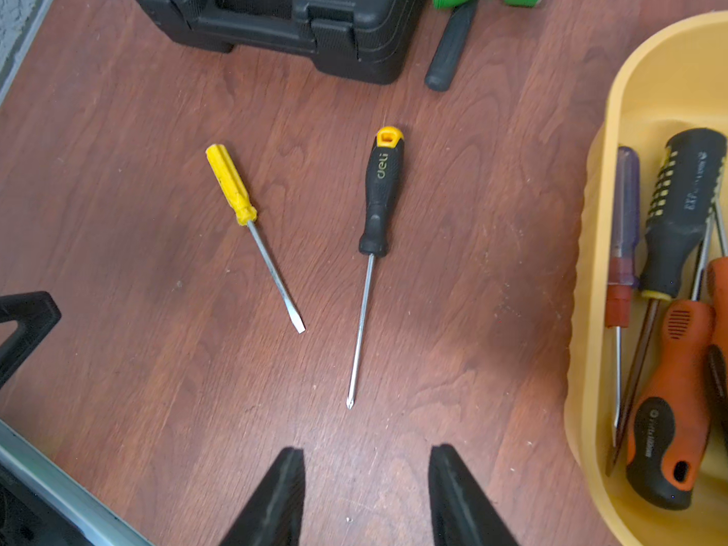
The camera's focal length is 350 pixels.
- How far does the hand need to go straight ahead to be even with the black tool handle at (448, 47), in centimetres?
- 24.2 centimetres.
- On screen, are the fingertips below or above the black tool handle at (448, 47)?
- In the photo, the fingertips are below the black tool handle at (448, 47).
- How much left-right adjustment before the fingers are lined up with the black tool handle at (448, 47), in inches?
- 2.2 inches to the right, roughly.
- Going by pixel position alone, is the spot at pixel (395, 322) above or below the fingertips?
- The spot at pixel (395, 322) appears above the fingertips in the shot.
